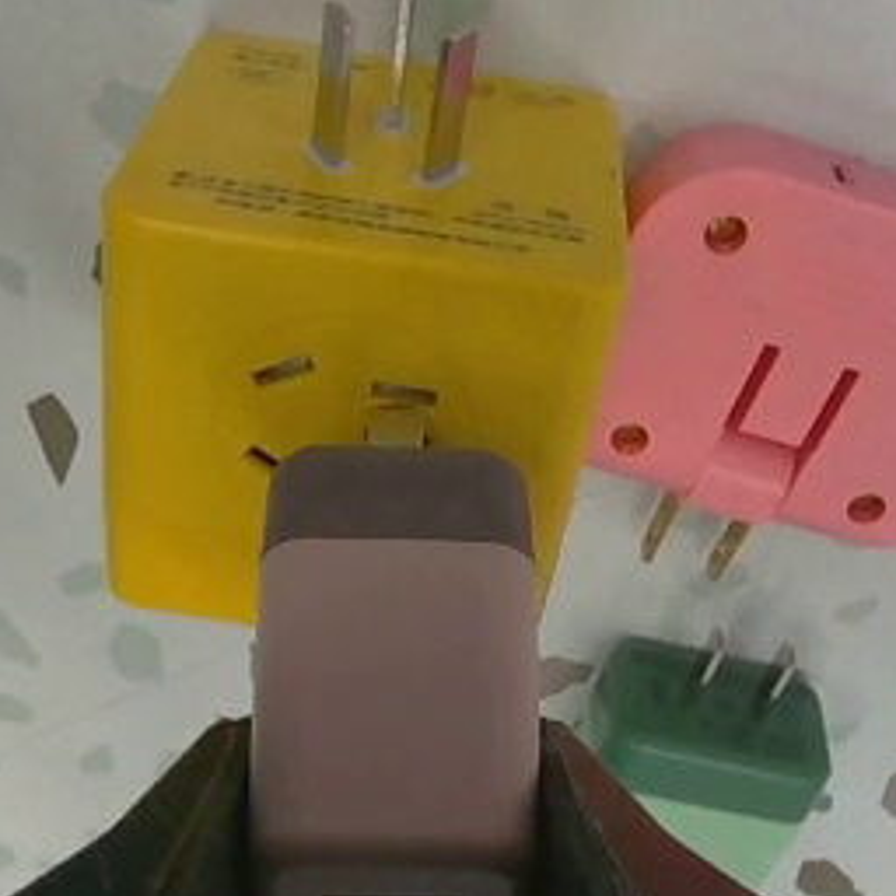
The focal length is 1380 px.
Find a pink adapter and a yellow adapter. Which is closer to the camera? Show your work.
Pink adapter: at (841, 334), depth ≈ 19.7 cm
Yellow adapter: at (334, 264), depth ≈ 15.0 cm
Comparison: 15.0 < 19.7
Closer: yellow adapter
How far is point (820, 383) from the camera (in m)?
0.202
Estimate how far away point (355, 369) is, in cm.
15.8
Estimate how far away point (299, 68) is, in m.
0.185
